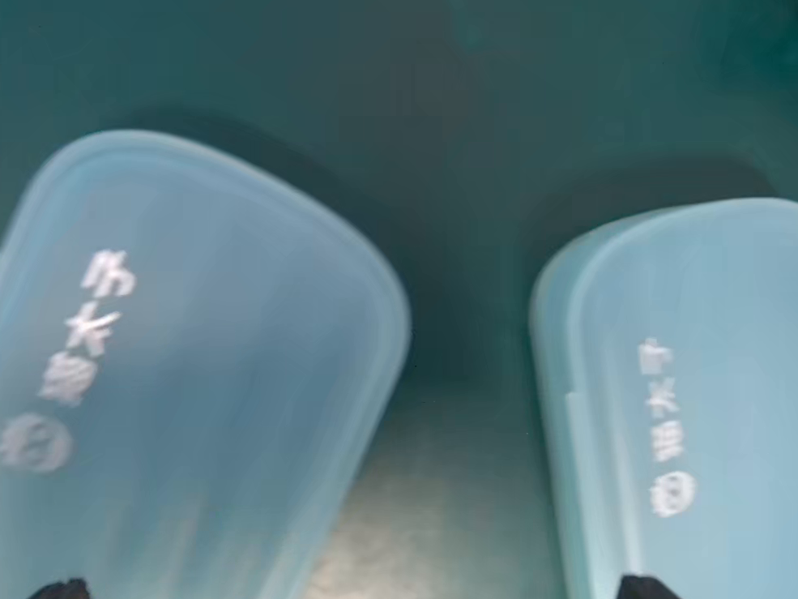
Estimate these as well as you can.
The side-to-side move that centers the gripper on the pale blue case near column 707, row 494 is 3.2 inches to the right.
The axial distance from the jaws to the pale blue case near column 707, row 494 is 1.0 inches.
